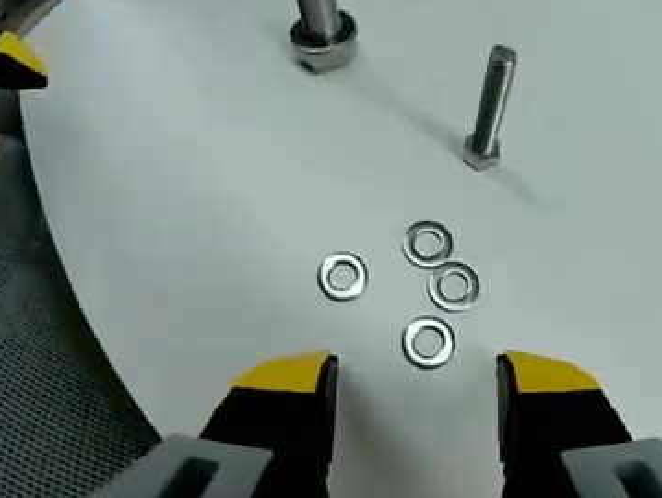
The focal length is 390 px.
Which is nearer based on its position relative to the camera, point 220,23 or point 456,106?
point 456,106

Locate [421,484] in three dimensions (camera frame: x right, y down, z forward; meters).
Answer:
(0.028, 0.088, 0.122)

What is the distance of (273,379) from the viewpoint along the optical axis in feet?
0.32

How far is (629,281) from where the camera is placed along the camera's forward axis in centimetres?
12.8

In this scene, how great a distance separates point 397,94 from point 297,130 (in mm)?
52

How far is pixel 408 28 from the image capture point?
0.20m

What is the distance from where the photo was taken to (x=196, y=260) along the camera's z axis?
0.554ft

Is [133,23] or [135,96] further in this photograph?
[133,23]

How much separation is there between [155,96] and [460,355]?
0.22 meters

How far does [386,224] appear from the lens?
0.518 ft

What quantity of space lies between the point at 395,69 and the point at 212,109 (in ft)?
0.34

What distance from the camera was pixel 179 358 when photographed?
15.5 cm

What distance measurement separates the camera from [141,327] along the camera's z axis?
6.43 inches

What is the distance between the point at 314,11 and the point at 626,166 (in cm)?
17.1

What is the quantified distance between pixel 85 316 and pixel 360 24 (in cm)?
22.4

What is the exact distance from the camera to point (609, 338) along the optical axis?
12.3 centimetres

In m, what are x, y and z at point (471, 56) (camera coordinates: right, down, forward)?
(0.074, -0.103, 0.181)

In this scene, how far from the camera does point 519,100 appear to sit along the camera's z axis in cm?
16.6

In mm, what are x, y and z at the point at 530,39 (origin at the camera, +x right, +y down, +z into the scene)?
(112, -119, 178)

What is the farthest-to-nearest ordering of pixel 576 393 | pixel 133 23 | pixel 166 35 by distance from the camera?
pixel 133 23 > pixel 166 35 > pixel 576 393

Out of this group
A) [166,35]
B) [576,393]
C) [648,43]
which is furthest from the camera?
[166,35]

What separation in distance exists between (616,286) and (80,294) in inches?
10.00

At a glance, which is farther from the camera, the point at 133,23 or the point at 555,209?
the point at 133,23
